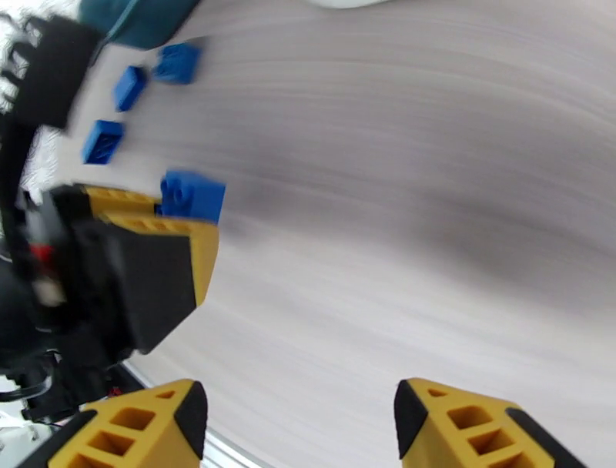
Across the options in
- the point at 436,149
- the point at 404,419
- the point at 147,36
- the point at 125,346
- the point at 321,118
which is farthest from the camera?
the point at 147,36

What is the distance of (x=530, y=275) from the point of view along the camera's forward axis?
0.130 metres

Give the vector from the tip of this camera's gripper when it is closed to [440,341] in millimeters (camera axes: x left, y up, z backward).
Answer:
(-68, -6, -65)

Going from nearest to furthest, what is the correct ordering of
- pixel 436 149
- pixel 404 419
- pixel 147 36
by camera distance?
pixel 404 419, pixel 436 149, pixel 147 36

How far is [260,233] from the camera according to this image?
0.203 meters

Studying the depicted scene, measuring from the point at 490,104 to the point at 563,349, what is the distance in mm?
134

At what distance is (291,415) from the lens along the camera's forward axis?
20.4 centimetres

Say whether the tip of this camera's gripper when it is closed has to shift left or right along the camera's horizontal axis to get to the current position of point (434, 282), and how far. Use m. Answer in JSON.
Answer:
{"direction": "right", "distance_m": 0.062}

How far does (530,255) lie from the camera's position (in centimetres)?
13.0

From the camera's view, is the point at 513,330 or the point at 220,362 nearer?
the point at 513,330

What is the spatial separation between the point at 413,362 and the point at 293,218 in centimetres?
10.7

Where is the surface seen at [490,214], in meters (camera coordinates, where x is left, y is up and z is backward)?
(-0.089, 0.011, -0.139)

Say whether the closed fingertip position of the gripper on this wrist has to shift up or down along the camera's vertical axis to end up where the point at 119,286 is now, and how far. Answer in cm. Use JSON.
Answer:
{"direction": "up", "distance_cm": 3.0}

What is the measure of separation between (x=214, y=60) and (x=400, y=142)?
157 millimetres

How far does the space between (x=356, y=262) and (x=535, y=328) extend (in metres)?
0.107

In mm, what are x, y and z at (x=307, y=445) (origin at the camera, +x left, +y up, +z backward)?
(0, -152, -200)

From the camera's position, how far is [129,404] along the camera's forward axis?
6.7 cm

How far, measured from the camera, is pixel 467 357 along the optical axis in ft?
0.484

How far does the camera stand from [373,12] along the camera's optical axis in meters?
0.154

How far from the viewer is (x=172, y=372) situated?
0.265m

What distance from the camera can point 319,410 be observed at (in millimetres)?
193

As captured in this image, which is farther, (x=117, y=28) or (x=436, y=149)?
(x=117, y=28)

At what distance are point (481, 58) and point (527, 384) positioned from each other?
0.580 feet

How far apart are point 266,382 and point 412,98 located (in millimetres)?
202

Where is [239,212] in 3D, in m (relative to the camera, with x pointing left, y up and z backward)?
(0.044, 0.016, -0.210)

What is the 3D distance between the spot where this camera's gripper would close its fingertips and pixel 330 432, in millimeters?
131

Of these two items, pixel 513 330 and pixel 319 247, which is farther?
pixel 319 247
